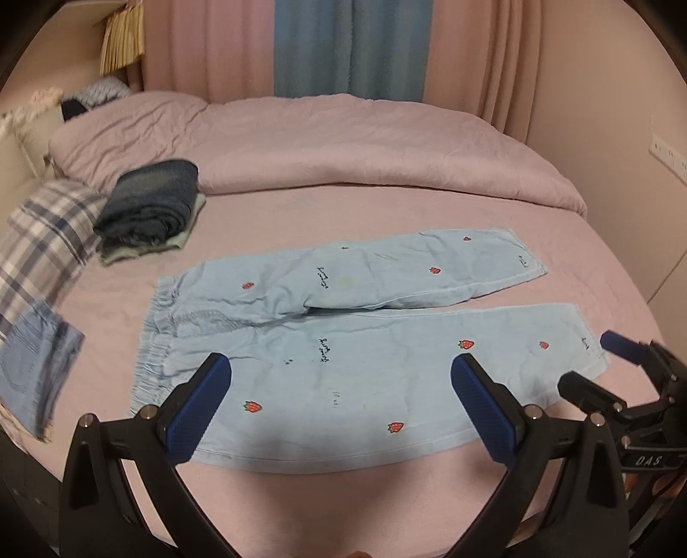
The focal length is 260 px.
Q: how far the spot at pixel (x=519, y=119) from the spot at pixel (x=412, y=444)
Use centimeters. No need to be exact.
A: My estimate is 174 centimeters.
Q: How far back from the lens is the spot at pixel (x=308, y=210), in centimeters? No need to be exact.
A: Looks like 51 centimeters.
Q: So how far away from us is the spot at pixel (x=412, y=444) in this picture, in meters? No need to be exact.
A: Maybe 0.22 meters.
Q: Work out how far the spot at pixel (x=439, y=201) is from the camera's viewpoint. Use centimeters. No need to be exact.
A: Roughly 56 centimeters.
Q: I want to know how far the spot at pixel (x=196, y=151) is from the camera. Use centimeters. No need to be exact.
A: About 59 centimeters.
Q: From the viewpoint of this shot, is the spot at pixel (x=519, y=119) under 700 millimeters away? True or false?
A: false
